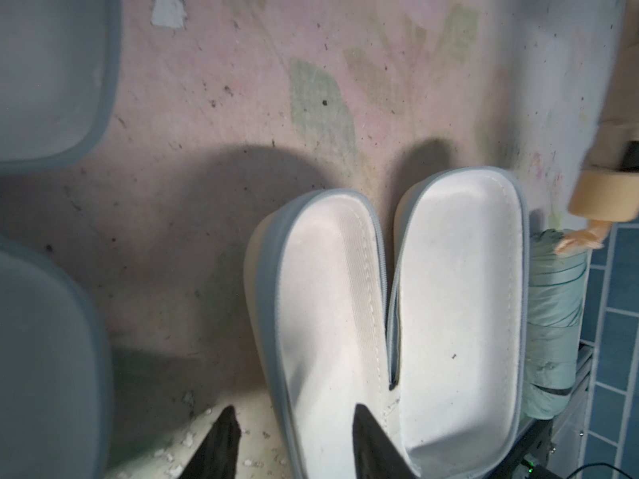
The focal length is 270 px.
**Range to point (363,22)?
A. 8 inches
B. 5 inches**
B

**Who's closer to the camera, point (433,325) or point (36,418)?
A. point (36,418)
B. point (433,325)**
A

**Point (133,248) vs point (439,445), which is nearer the lens?
A. point (133,248)
B. point (439,445)**
A

